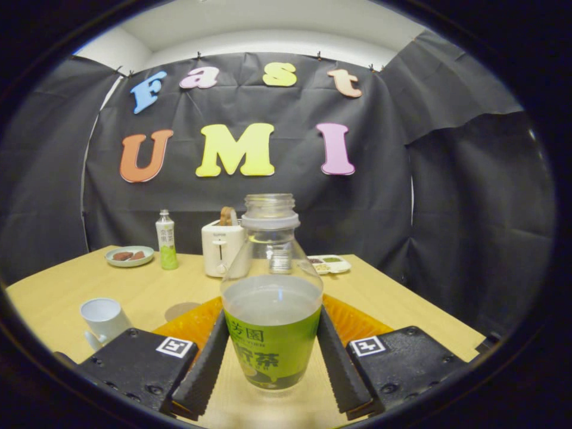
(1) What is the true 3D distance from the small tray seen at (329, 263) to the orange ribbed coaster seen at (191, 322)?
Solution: As the crow flies, the small tray seen at (329, 263) to the orange ribbed coaster seen at (191, 322) is 56.7 cm.
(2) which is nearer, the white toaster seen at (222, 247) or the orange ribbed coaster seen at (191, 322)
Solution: Between the white toaster seen at (222, 247) and the orange ribbed coaster seen at (191, 322), the lens is nearest to the orange ribbed coaster.
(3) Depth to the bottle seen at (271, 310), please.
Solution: From the lens, the bottle seen at (271, 310) is about 8.9 cm away.
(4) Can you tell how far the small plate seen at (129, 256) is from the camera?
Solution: From where the picture was taken, the small plate seen at (129, 256) is about 53.0 cm away.
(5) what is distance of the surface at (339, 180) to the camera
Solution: From the lens, the surface at (339, 180) is about 82.2 cm away.
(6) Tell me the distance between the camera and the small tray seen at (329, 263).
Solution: Seen from the camera, the small tray seen at (329, 263) lies at a depth of 60.6 cm.
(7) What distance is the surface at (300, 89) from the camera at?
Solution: Seen from the camera, the surface at (300, 89) lies at a depth of 81.9 cm.
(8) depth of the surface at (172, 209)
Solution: The surface at (172, 209) appears at a camera distance of 73.7 cm.
